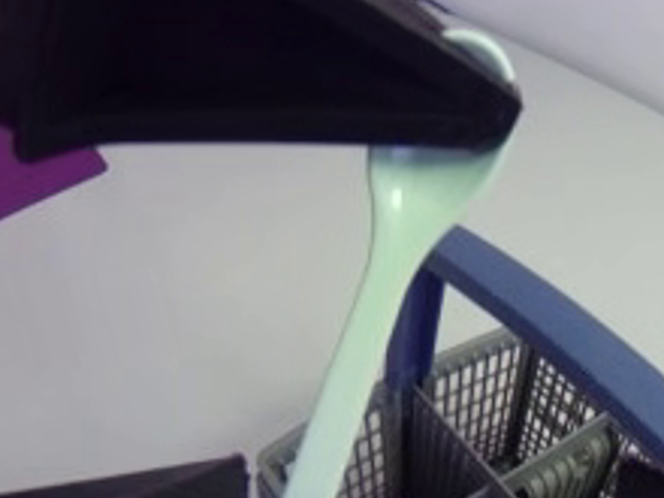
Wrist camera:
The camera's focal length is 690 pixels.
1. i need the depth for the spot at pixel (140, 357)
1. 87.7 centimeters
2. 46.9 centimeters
2
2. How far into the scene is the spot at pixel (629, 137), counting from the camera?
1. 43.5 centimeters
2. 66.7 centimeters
2
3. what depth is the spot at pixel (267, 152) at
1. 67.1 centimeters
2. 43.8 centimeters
1
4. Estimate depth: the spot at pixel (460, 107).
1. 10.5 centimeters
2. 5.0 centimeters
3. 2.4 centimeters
1
